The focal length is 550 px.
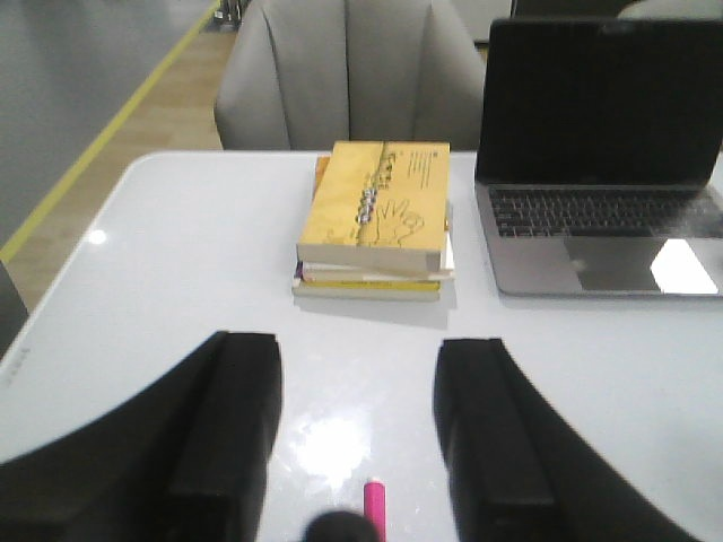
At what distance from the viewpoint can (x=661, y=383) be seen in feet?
1.62

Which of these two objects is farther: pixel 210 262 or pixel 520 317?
pixel 210 262

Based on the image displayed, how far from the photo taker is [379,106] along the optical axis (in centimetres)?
105.2

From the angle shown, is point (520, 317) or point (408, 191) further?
point (408, 191)

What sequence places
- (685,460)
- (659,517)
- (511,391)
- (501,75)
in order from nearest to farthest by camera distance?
(659,517) → (511,391) → (685,460) → (501,75)

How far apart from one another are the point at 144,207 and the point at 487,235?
0.42m

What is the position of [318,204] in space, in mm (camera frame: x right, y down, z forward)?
(-48, -44, 601)

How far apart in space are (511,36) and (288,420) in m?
0.48

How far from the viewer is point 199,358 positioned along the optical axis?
0.10 metres

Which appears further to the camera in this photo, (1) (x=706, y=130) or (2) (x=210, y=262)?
(1) (x=706, y=130)

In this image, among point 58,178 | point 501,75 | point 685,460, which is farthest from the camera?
point 58,178

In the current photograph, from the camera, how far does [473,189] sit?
0.73 meters

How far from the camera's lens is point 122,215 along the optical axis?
685mm

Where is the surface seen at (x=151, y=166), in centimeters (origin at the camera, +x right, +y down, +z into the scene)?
(-29.1, -11.0, 77.1)

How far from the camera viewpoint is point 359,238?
55.1 cm

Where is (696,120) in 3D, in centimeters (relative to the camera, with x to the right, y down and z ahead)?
(40.5, -15.2, 67.8)

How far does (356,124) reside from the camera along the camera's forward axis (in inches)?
42.40

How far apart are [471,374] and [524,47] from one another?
0.62 meters

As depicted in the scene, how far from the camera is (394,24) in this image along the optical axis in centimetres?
98.4

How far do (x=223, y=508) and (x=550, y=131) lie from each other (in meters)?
0.69

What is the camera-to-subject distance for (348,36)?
3.320 feet

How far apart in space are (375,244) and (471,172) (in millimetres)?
274

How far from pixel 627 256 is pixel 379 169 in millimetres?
291
